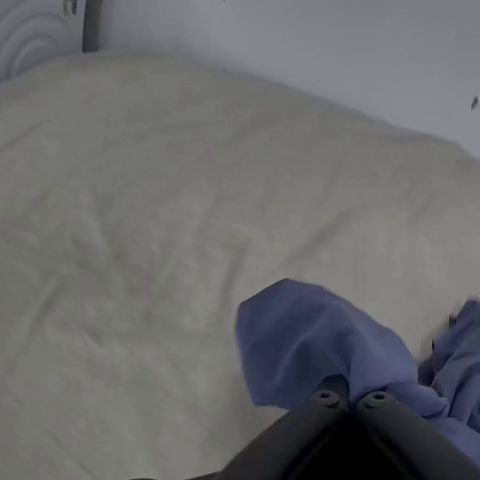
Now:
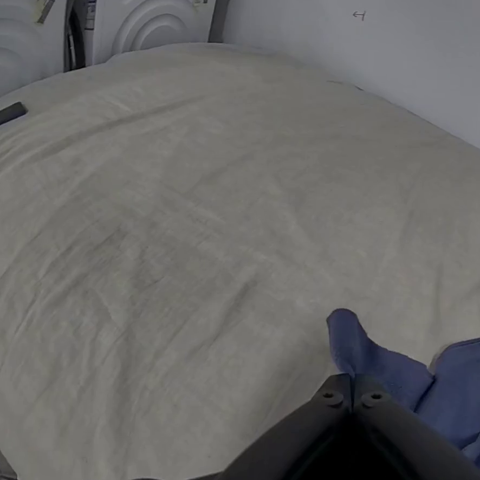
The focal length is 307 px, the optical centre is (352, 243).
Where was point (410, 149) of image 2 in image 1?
[255, 124]
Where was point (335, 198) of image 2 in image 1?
[144, 194]
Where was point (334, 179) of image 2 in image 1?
[150, 174]
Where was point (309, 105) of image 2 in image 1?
[155, 100]
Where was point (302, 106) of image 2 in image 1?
[146, 103]
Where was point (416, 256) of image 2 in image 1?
[217, 238]
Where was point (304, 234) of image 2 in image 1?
[105, 238]
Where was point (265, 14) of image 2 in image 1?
[134, 12]
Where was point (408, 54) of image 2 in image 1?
[272, 26]
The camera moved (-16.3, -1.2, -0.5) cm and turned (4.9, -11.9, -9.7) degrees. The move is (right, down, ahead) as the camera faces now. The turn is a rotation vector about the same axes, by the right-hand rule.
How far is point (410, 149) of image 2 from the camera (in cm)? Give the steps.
In image 1: (255, 124)
Lens distortion: too large to triangulate
Estimated depth ≈ 64.9 cm
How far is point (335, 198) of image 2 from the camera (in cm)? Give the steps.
In image 1: (144, 194)
Lens distortion: too large to triangulate
Estimated depth ≈ 40.3 cm
